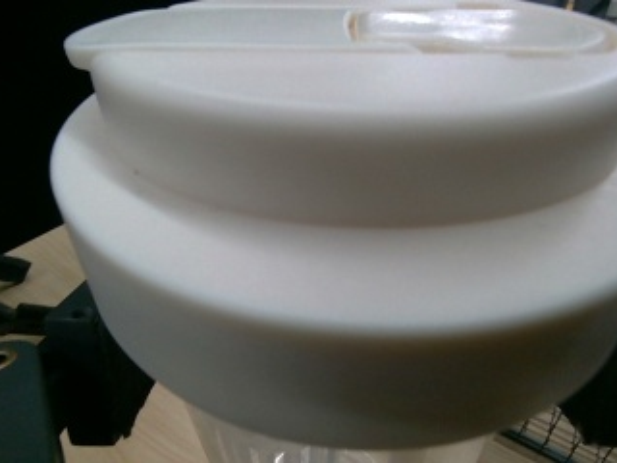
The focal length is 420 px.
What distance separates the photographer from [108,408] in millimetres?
73

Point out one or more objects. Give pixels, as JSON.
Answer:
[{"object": "lid", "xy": [376, 203]}]

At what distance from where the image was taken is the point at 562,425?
10.49 inches

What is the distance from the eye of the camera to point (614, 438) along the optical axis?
0.075m

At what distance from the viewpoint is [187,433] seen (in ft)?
0.904

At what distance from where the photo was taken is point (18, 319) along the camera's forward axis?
1.116ft

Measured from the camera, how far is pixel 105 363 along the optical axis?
2.75 inches

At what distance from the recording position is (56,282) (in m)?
0.415
